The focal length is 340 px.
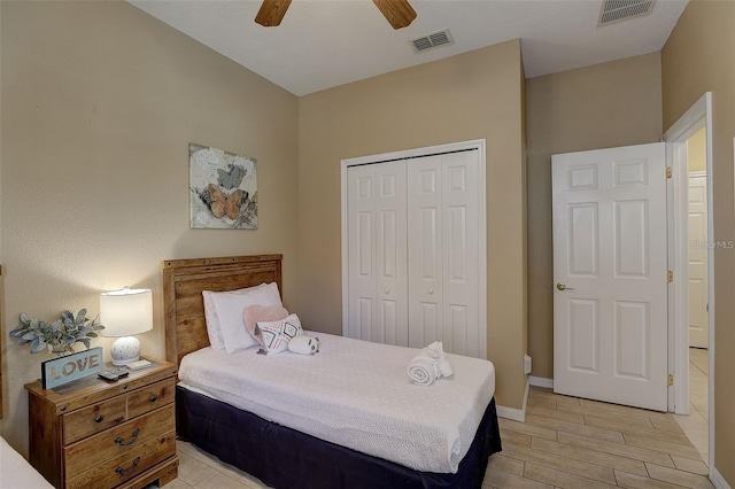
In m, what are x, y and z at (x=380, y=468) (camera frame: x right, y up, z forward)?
(0.06, -1.05, 1.59)

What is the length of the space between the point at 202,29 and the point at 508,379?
139 inches

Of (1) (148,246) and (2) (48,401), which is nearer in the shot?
(2) (48,401)

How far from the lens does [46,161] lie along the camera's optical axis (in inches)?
72.9

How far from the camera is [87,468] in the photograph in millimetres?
1644

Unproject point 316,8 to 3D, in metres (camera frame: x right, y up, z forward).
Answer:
(-0.34, 1.59, 2.29)

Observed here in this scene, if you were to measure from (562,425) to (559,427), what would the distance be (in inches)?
1.9

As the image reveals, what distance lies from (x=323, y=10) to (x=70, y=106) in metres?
1.65

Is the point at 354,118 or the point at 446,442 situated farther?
the point at 354,118

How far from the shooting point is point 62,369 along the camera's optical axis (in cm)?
175

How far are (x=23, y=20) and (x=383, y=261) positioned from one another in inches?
109

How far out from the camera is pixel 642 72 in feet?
9.62

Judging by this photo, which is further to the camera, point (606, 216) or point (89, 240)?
point (606, 216)

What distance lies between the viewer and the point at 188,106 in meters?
2.58

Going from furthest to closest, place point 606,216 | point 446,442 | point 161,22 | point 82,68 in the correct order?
point 606,216 → point 161,22 → point 82,68 → point 446,442

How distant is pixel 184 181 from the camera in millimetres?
2545

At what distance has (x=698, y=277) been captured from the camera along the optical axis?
4297 millimetres

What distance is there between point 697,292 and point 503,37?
4224mm

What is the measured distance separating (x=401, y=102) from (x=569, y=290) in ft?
7.52

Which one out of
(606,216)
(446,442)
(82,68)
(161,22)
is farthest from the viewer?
(606,216)

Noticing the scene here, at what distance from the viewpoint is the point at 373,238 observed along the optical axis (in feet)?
10.8

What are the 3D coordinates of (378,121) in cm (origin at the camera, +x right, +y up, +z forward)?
(10, 118, 323)

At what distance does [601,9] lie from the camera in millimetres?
2314
